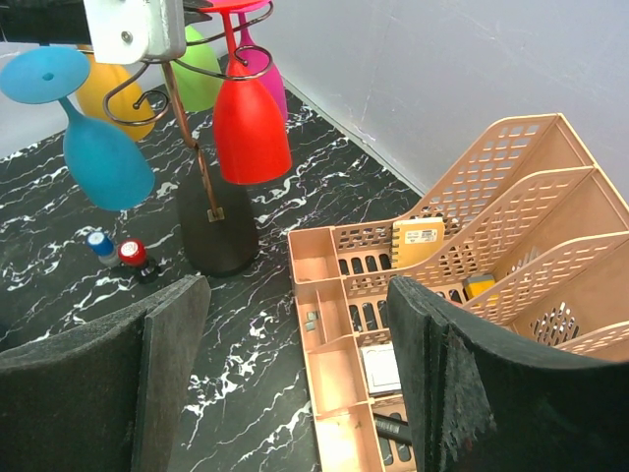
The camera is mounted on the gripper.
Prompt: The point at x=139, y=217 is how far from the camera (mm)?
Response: 663mm

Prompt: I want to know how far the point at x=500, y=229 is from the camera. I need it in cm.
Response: 48.6cm

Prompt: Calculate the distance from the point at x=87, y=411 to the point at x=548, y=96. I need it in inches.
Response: 22.8in

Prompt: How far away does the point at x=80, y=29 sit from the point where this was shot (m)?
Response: 0.255m

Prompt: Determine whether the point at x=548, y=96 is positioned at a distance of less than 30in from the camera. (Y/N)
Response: Y

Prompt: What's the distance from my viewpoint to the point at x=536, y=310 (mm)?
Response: 517mm

